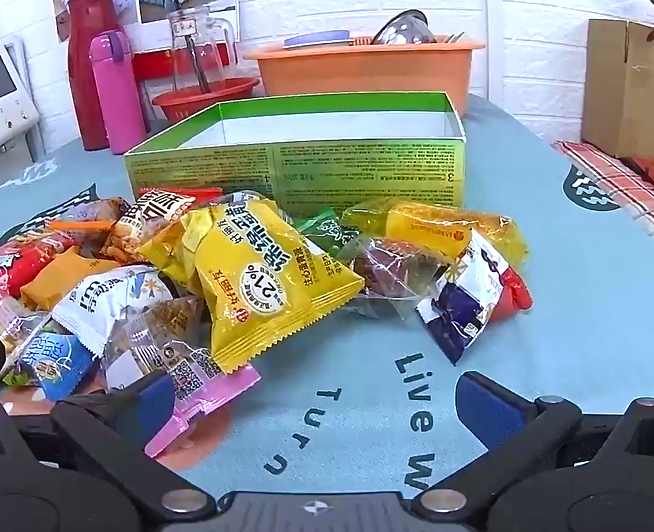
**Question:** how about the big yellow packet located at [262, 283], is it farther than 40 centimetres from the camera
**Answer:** No.

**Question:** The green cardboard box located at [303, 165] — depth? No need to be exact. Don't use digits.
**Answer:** Thirty-one centimetres.

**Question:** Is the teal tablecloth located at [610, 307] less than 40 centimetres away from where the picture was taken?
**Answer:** Yes.

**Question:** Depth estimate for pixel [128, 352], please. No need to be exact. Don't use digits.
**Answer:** Eighteen centimetres.

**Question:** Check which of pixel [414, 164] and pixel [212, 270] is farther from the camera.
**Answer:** Pixel [414, 164].

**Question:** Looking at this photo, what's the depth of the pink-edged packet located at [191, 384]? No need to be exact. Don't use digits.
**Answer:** Eighteen centimetres.

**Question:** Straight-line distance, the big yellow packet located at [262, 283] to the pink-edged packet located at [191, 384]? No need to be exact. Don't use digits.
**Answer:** Five centimetres.

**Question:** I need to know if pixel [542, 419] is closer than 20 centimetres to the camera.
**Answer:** Yes.

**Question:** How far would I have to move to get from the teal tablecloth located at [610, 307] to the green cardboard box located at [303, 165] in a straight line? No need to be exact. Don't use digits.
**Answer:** Twenty-three centimetres.

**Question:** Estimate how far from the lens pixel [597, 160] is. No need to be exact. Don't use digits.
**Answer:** Sixty-four centimetres.

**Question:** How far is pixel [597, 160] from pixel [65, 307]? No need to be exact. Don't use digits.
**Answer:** Seventy-eight centimetres.

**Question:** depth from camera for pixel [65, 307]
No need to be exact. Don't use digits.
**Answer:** Twenty-four centimetres.

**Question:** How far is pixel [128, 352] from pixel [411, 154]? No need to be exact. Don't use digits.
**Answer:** Twenty-two centimetres.

